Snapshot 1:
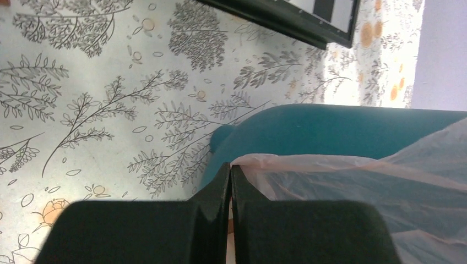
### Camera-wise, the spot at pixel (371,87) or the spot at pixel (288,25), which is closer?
spot at pixel (288,25)

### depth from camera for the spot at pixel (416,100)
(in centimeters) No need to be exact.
59

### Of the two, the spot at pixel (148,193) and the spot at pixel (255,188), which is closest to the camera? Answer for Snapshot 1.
spot at pixel (255,188)

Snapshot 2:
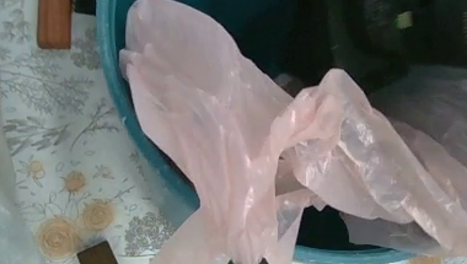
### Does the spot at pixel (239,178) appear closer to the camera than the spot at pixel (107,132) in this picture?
Yes

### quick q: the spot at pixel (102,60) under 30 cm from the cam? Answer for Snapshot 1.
Yes

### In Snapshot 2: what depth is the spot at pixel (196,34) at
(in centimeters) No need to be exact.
19

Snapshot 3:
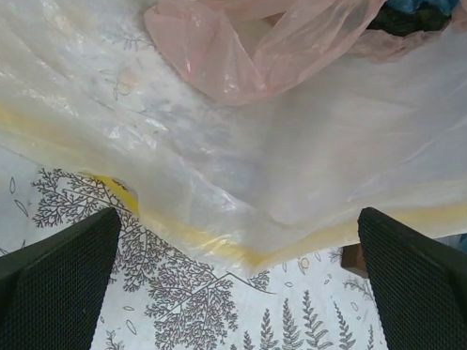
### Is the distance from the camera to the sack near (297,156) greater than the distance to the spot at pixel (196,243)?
Yes

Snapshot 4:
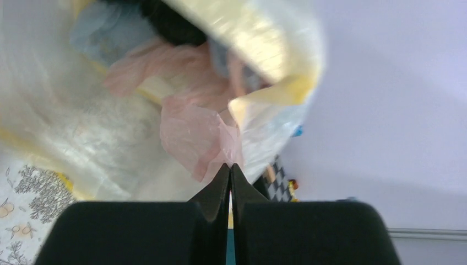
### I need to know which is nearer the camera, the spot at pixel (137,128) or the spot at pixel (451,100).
spot at pixel (137,128)

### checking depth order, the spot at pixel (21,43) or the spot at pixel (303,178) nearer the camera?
spot at pixel (21,43)

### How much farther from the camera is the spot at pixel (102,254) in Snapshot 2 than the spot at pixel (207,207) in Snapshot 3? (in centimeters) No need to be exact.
23

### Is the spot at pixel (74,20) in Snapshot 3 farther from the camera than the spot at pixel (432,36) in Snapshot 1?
No

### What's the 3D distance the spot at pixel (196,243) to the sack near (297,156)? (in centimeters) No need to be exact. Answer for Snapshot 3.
11

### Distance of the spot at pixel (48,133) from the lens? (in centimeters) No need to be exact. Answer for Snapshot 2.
52

